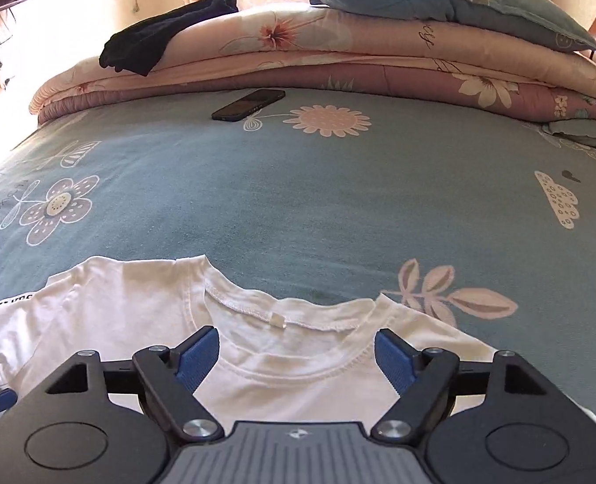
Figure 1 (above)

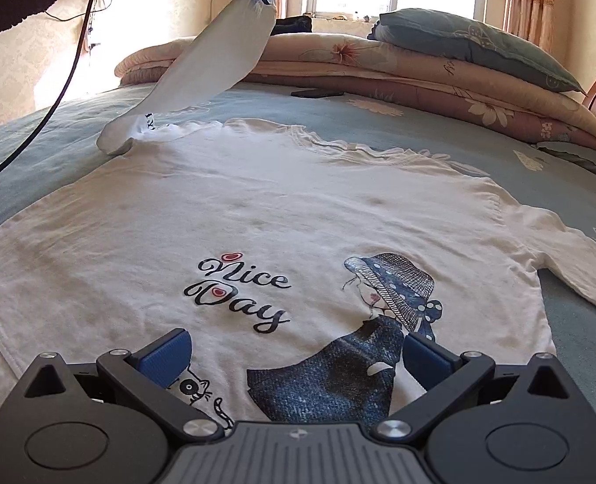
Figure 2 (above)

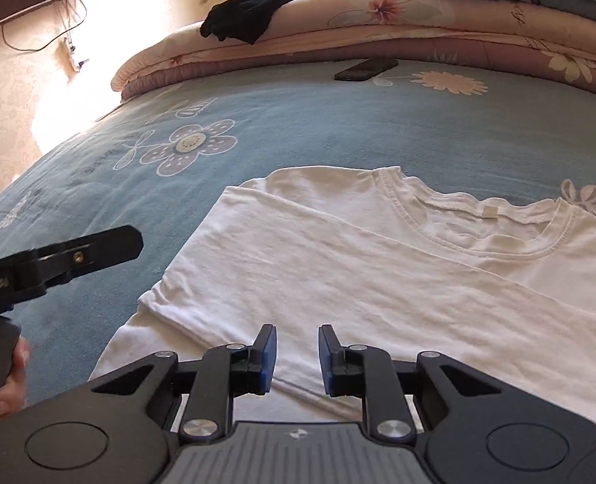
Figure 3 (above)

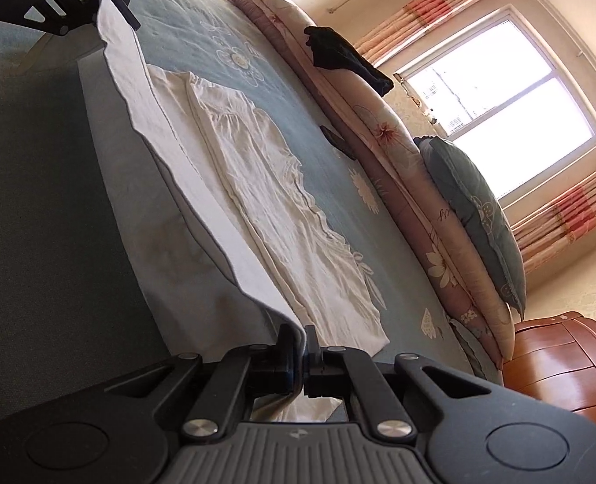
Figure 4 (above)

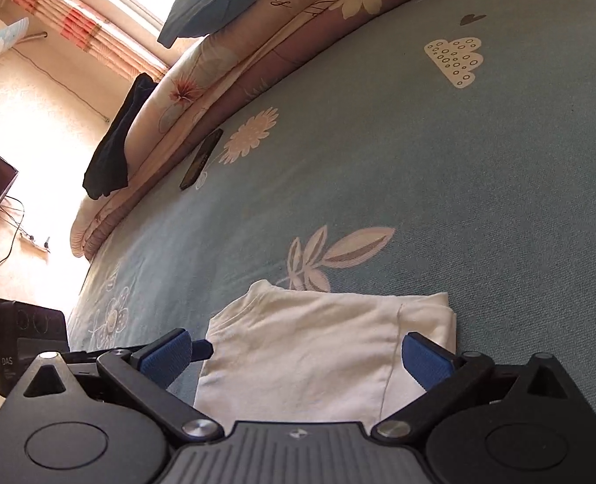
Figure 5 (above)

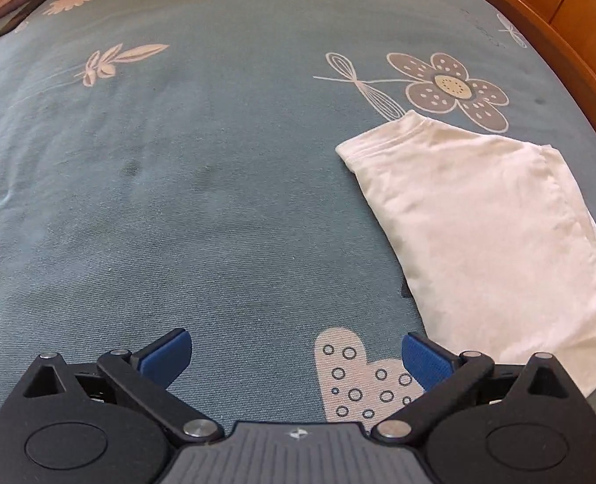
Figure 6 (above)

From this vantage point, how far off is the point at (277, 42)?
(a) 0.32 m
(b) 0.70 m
(a)
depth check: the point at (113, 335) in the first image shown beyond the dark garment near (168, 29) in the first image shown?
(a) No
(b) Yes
(a)
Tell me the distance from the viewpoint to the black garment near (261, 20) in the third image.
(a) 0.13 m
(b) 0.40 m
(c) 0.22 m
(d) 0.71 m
(d)
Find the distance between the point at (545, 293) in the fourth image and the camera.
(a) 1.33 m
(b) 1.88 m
(b)
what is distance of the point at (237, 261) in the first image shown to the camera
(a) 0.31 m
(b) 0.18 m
(a)
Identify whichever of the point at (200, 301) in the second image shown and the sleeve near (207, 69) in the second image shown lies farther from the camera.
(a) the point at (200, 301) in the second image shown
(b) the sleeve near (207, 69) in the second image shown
(b)
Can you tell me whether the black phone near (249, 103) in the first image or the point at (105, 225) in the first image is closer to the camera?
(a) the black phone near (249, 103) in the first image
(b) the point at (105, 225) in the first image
(b)
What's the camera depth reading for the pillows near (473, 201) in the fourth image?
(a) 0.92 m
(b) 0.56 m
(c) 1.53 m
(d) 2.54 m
(a)
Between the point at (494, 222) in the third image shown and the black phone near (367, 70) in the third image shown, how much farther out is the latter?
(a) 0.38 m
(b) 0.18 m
(a)
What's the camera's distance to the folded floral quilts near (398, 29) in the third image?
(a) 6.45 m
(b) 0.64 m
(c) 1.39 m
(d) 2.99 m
(b)
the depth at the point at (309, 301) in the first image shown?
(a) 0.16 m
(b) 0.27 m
(b)
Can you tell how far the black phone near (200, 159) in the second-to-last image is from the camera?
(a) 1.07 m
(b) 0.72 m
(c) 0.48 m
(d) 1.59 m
(b)
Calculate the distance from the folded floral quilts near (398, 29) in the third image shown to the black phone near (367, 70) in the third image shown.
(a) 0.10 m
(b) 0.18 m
(b)
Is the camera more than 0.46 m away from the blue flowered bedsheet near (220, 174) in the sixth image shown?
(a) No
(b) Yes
(a)
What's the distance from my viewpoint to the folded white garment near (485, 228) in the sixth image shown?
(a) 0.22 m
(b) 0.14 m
(a)
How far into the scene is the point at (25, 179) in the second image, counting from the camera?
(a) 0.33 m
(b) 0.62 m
(a)
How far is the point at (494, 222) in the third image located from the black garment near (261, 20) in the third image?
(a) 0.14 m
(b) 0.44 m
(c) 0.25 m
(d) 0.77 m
(d)
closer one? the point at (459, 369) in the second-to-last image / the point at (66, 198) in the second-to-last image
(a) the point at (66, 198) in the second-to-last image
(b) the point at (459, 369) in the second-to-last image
(b)
